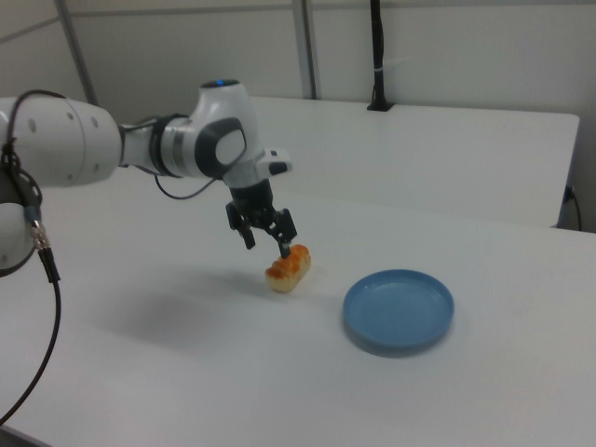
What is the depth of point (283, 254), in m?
1.072
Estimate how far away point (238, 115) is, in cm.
93.1
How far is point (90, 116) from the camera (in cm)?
68.8
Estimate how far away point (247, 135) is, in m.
0.954
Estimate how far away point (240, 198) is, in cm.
101.6
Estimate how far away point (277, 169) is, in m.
0.997
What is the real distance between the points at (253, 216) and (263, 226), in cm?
2.8
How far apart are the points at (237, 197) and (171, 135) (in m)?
0.182
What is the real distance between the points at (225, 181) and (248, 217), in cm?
9.4
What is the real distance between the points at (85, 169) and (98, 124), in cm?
5.8
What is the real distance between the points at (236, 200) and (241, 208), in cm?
1.7
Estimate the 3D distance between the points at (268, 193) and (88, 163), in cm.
40.1
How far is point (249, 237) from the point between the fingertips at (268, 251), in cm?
5.1
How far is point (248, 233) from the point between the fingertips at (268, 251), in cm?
5.6
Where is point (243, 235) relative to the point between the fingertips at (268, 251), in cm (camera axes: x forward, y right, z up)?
0.5, -5.0, 3.3
